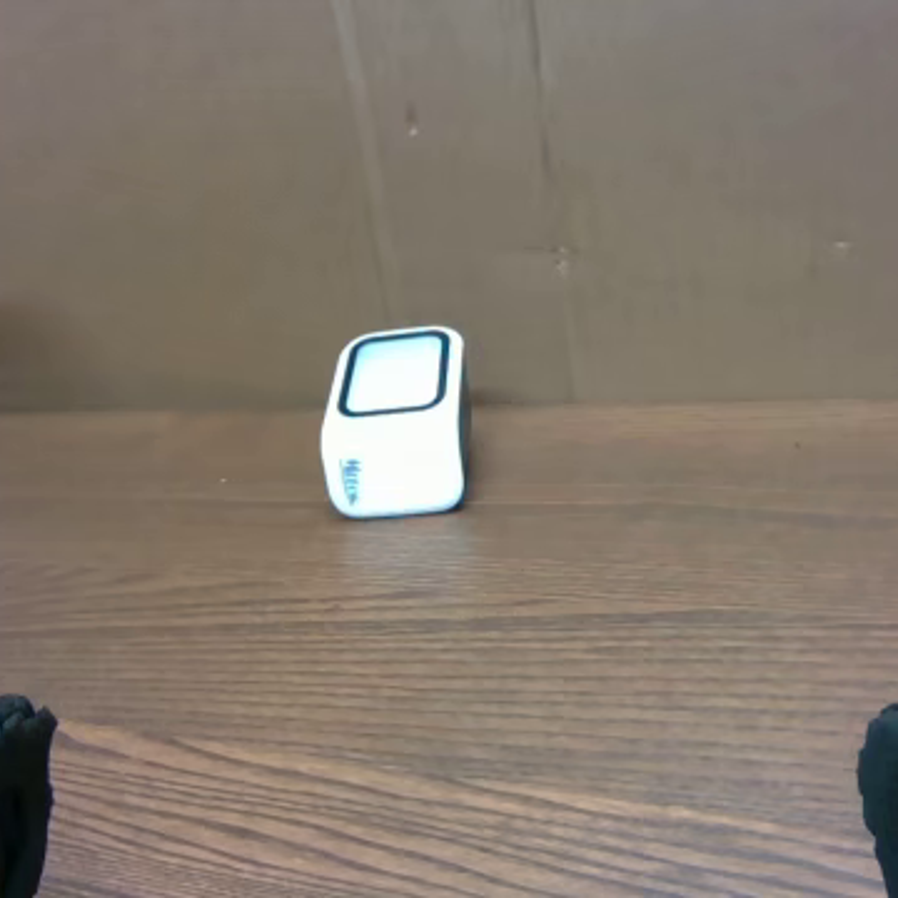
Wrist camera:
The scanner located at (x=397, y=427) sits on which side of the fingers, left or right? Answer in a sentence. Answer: The answer is left.
